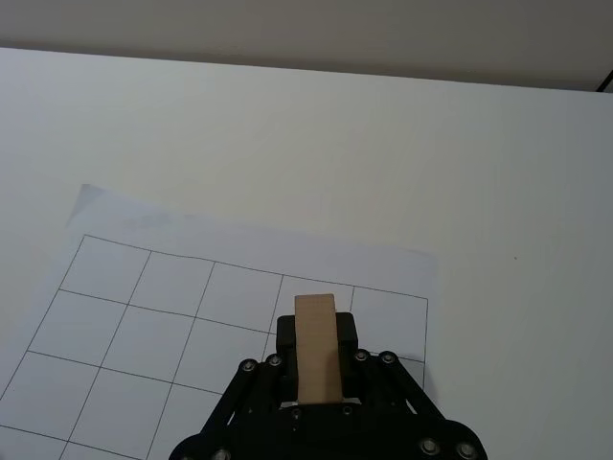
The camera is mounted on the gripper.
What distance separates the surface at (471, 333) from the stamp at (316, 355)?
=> 8.6 centimeters
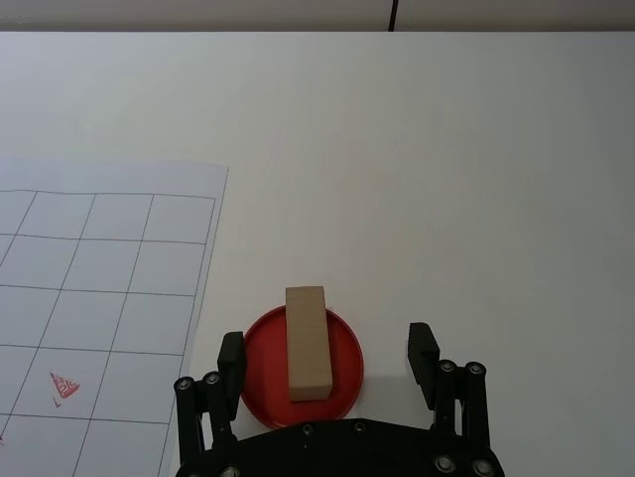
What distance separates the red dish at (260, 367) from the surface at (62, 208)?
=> 17.1 centimeters
